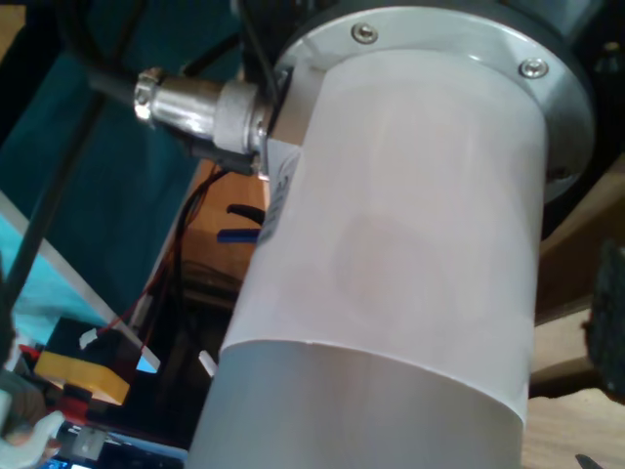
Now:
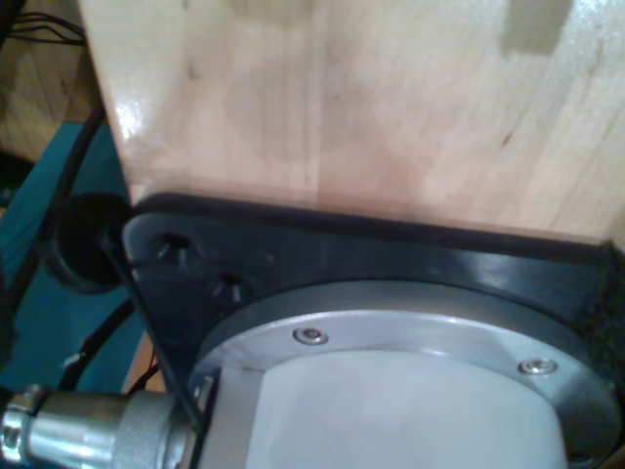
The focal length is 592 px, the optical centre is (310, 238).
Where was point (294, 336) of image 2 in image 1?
[352, 34]
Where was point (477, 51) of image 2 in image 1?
out of view
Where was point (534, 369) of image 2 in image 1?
[531, 72]
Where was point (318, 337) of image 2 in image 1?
[370, 36]
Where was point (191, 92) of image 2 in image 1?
out of view
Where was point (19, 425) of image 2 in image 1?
[148, 89]
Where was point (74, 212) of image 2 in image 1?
out of view
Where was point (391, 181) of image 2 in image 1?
out of view
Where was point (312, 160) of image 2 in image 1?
out of view
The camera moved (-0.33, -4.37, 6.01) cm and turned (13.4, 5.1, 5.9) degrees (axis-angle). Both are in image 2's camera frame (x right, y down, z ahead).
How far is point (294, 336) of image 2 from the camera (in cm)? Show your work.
In image 1: (352, 34)
Lens distortion: small
Without the rotation = (352, 34) rotated by (-13.4, -5.1, -5.9) degrees = (285, 179)
Parallax in y = 179 - 336 = -157 px
Pixels from centre = 179 - 238 = -59 px
Depth = (focal length * move down - pixels from centre * move ahead) / parallax = (592 * (-4.37) - (-59) * 6.01) / (-157) = (-2587.04 - (-354.59)) / (-157) = -2232.45 / (-157) = 14.2 cm
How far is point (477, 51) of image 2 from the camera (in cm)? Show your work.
In image 1: out of view, so can't triangulate
Depth ~ 9.9 cm
